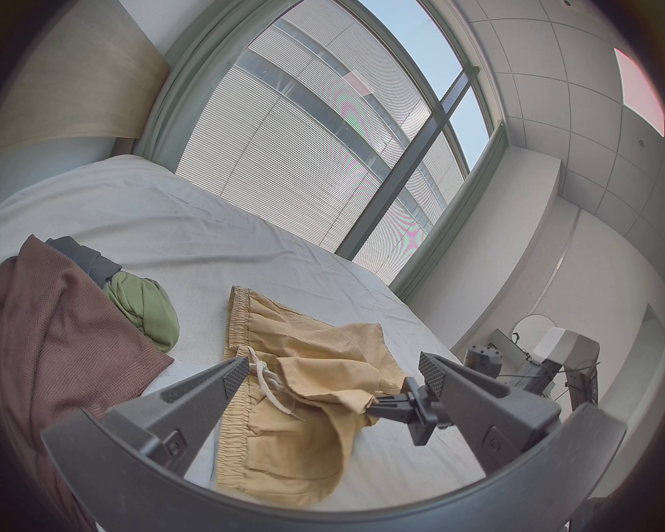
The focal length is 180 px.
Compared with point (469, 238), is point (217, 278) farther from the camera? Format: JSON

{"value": false}

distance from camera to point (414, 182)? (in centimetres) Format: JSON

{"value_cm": 151}

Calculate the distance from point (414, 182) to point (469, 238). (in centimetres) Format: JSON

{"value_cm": 107}

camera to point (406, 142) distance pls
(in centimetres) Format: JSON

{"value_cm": 131}

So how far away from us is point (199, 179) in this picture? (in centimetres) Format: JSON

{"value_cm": 83}

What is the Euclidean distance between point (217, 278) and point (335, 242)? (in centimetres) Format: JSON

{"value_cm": 120}

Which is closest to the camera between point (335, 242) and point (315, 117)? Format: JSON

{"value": "point (315, 117)"}

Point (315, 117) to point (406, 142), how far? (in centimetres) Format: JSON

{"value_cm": 83}

